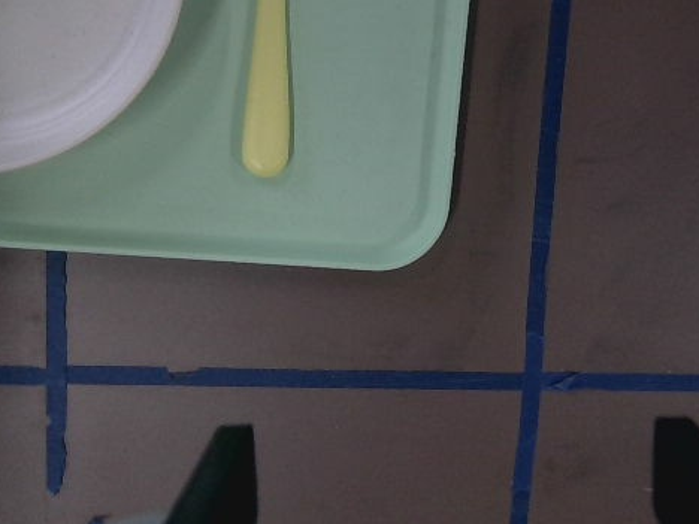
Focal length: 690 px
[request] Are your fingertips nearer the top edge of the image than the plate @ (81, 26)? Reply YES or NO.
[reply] NO.
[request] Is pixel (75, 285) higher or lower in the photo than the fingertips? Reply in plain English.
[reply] Pixel (75, 285) is higher in the photo.
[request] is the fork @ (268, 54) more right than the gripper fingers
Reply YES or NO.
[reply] NO
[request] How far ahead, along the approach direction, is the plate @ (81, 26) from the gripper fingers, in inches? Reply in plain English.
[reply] Counting only the direction the gripper points, the plate @ (81, 26) is ahead of the jaw tips by 7.0 in.
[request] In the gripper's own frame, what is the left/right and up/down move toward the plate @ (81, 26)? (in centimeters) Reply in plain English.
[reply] To line the gripper up with the plate @ (81, 26) in its own frame, it should move 16.3 cm to the left and 11.8 cm up.
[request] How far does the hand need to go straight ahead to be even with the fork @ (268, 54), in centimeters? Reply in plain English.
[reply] Ignoring sideways offset, the fork @ (268, 54) is ahead of the fingertips along the gripper's pointing direction by 18.1 cm.
